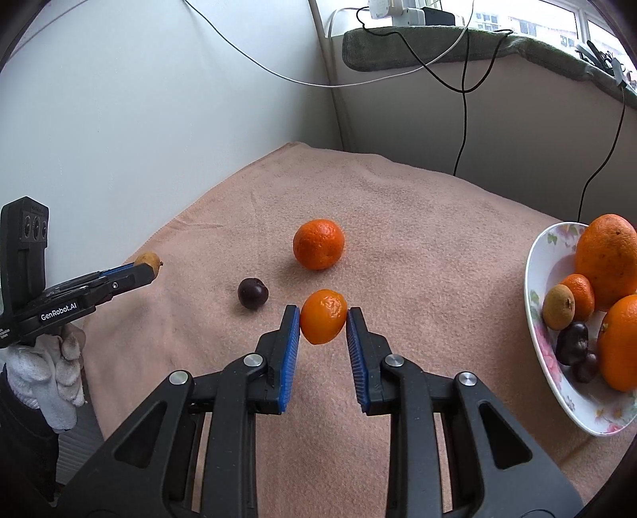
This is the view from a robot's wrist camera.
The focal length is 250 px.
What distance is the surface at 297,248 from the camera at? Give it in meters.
0.19

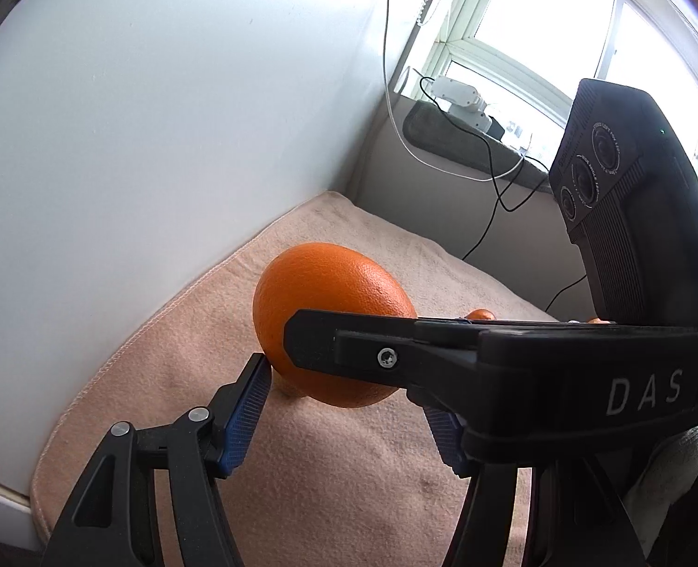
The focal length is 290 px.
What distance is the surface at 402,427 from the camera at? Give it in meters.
0.16

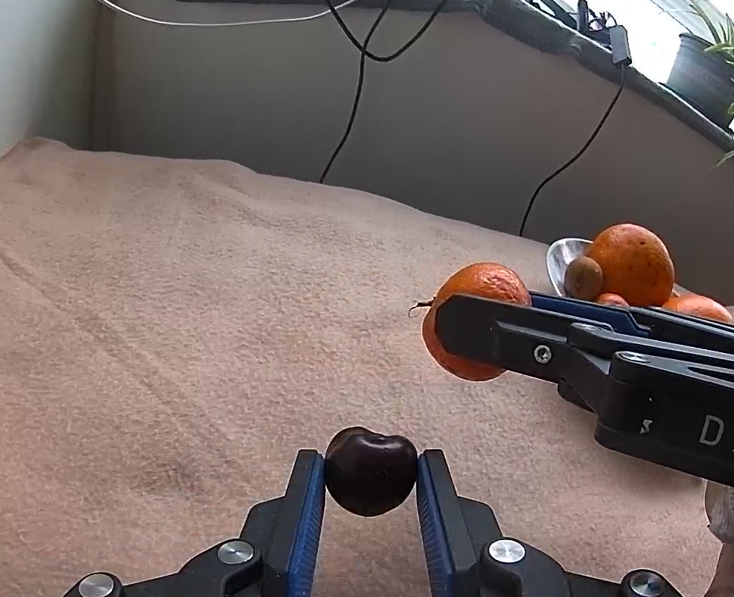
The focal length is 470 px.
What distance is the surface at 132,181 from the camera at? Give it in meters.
0.27

